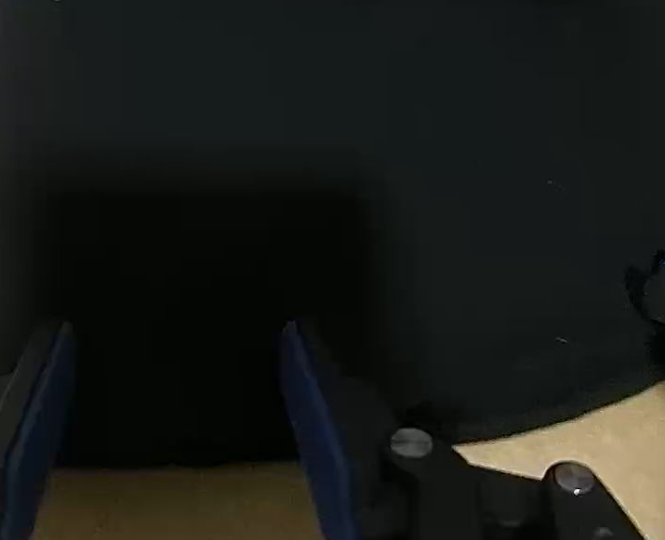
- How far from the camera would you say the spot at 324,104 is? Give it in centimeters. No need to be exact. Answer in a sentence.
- I'd estimate 15 cm.
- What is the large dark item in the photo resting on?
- It is resting on a tan surface.
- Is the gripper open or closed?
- The gripper is open.
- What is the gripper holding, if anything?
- Nothing visible
